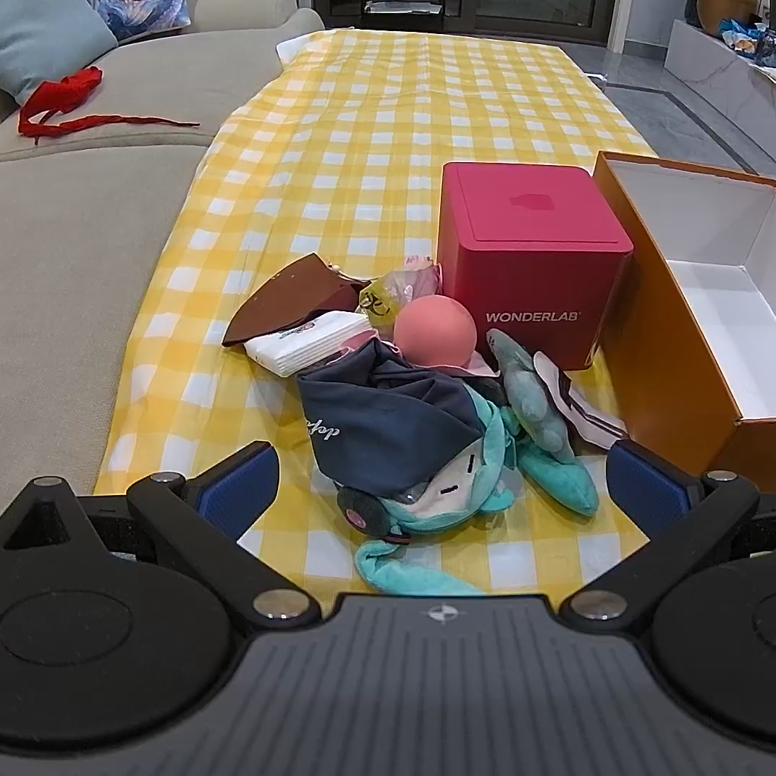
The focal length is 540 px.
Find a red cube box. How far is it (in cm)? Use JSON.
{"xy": [533, 251], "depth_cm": 32.3}
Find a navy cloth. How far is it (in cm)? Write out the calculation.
Pixel: (385, 421)
Edges: (313, 450), (459, 382)
Span in pixels = sqrt((459 - 313)^2 + (450 - 382)^2) = 161 px
True span ≈ 9.2 cm
Distance from the camera = focal length * true span / span in pixels = 540 * 9.2 / 161 = 30.9 cm
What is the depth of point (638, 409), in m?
0.343
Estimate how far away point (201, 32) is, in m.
1.129
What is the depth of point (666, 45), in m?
2.579
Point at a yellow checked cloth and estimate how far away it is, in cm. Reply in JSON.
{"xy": [329, 166], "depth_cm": 61.4}
